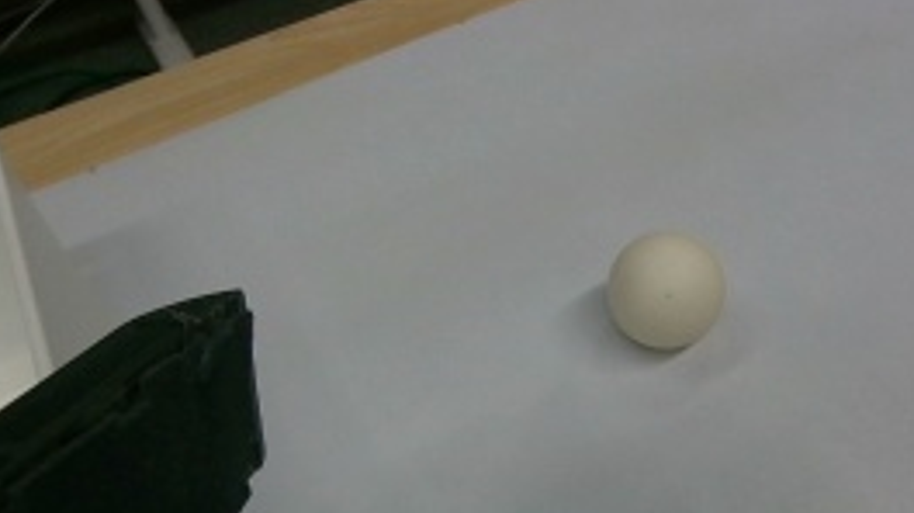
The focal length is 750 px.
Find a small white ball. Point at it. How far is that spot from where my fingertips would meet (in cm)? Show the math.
Where the fingertips would meet: pixel (621, 345), depth ≈ 11.4 cm
Small white ball: pixel (666, 289), depth ≈ 24.3 cm
Forward = object depth - fingertip depth = 24.3 - 11.4 = 12.9 cm
Right of the fingertips ≈ 2.5 cm
Down from the fingertips ≈ -0.9 cm
Straight-line distance = sqrt(forward^2 + right^2 + down^2) = sqrt(12.9^2 + 2.5^2 + (-0.9)^2) = 13.2 cm
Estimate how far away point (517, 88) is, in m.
0.373
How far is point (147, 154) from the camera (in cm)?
34.7
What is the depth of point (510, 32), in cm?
40.6
